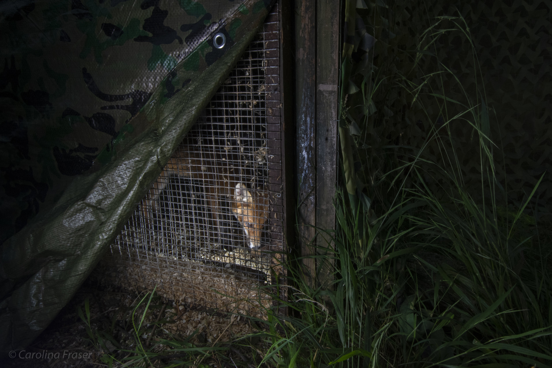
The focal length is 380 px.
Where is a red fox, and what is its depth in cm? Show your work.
Location: (215, 191)
Endpoints: (165, 165), (267, 218)
Apparent size = √((267 - 165)² + (218 - 165)²) = 115 px
Actual size ≈ 36.0 cm
Distance = focal length × actual size / apparent size = 380 × 36.0 / 115 = 119.0 cm
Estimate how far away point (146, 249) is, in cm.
129.0
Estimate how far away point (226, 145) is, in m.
1.141
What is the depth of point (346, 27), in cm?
99.1
